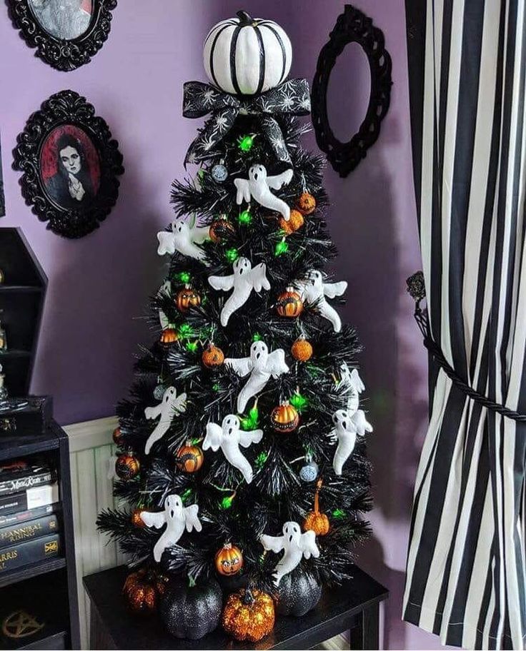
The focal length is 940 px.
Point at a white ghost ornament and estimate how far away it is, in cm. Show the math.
Pixel: (232, 442)
Edges: (214, 422), (253, 475)
Span in the image = √((253 - 214)² + (475 - 422)²) = 66 px
Real span ≈ 13.2 cm
Depth = focal length · real span / span in the image = 940 · 13.2 / 66 = 188.0 cm
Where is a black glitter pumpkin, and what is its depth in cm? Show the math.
Pixel: (191, 608)
Edges: (164, 623), (221, 592)
Span in the image = √((221 - 164)² + (623 - 592)²) = 65 px
Real span ≈ 13.7 cm
Depth = focal length · real span / span in the image = 940 · 13.7 / 65 = 198.1 cm
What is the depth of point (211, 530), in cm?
198.6
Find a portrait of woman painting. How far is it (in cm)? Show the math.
Pixel: (68, 165)
Edges: (60, 91), (77, 237)
Span in the image = √((77 - 60)² + (237 - 91)²) = 147 px
Real span ≈ 34.4 cm
Depth = focal length · real span / span in the image = 940 · 34.4 / 147 = 220.0 cm
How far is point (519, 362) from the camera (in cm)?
179.2
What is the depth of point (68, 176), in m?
2.21
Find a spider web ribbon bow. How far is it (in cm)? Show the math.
Pixel: (244, 105)
Edges: (184, 116), (309, 105)
Span in the image = √((309 - 184)² + (116 - 105)²) = 125 px
Real span ≈ 25.8 cm
Depth = focal length · real span / span in the image = 940 · 25.8 / 125 = 194.0 cm
